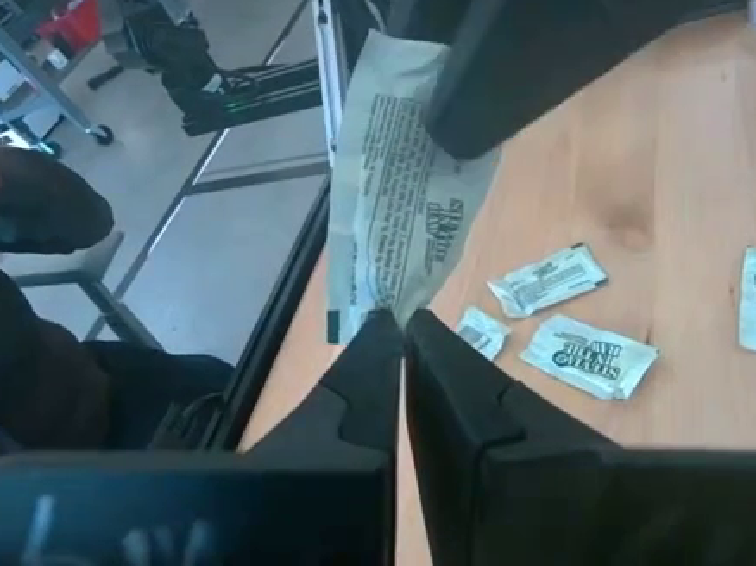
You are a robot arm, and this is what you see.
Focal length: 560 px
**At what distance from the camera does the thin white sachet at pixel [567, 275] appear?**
roughly 12.8 inches

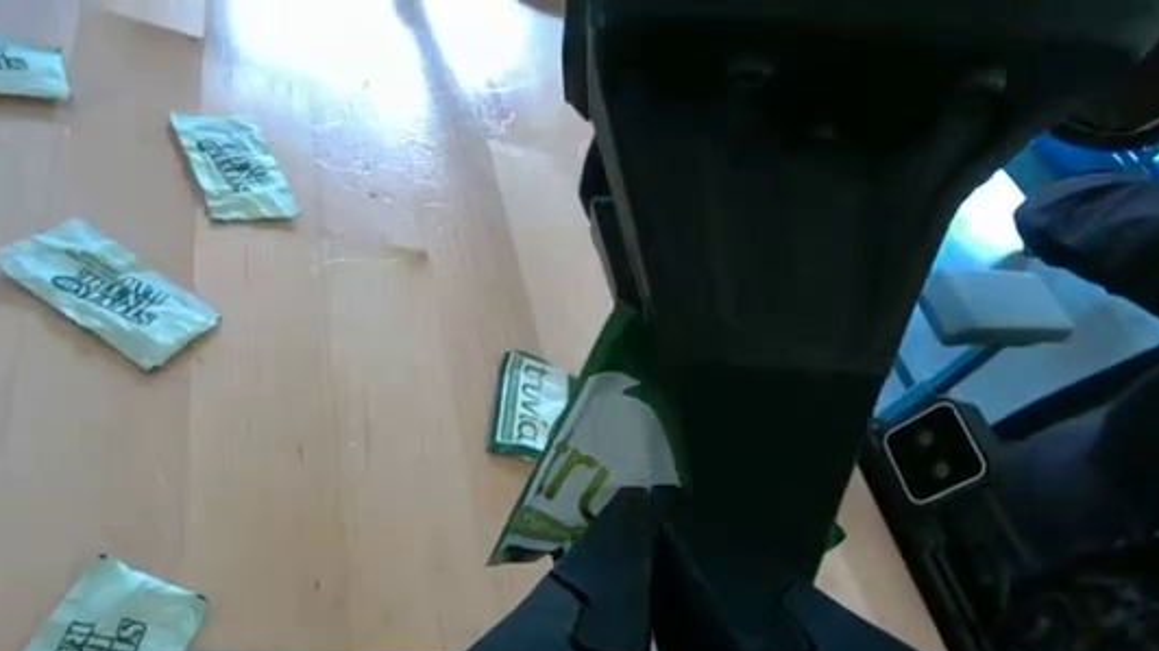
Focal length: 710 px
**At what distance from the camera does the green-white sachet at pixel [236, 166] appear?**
roughly 11.5 inches

